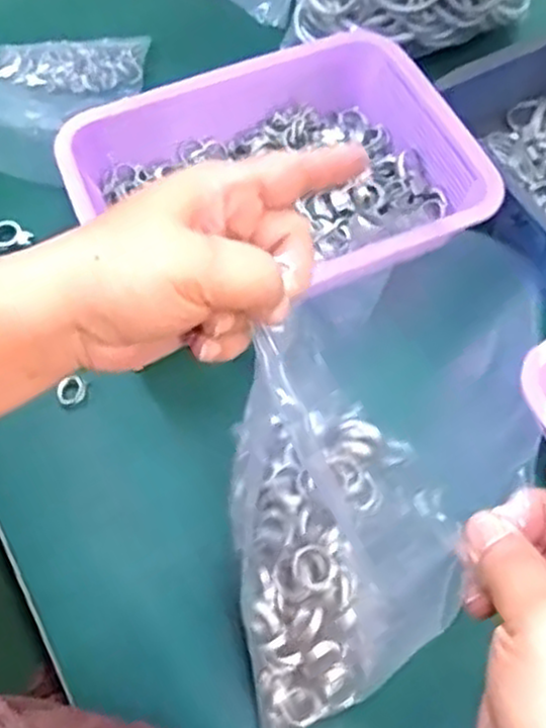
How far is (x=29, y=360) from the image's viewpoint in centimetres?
28.1

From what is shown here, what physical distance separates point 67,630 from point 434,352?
339 mm

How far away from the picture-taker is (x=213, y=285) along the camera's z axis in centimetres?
26.4

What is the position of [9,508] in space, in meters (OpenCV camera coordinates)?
(-0.188, 0.102, 0.565)

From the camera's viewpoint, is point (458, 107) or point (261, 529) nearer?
point (261, 529)

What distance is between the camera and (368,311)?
61.6cm

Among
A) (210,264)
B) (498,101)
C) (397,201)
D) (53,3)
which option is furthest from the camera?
(53,3)

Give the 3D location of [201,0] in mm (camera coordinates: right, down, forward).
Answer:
(-72, -368, 760)

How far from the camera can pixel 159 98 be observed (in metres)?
0.623

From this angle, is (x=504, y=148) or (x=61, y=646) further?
(x=504, y=148)

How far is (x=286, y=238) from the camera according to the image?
304 mm

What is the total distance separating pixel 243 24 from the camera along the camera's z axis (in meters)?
0.750

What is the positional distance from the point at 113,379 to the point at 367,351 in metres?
0.199

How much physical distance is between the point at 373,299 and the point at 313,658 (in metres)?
0.284

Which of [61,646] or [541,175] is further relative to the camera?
[541,175]

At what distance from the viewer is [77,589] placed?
57.1cm

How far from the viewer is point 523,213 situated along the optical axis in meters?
0.599

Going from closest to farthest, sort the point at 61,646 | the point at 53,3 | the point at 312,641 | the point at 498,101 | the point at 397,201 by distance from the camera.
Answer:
the point at 312,641
the point at 61,646
the point at 397,201
the point at 498,101
the point at 53,3

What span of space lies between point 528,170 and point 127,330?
0.489 m

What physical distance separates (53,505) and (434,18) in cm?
53.4

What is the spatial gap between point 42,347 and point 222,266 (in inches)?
2.82

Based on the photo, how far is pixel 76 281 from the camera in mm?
264

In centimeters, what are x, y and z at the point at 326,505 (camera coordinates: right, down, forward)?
(3.1, 8.1, 45.5)
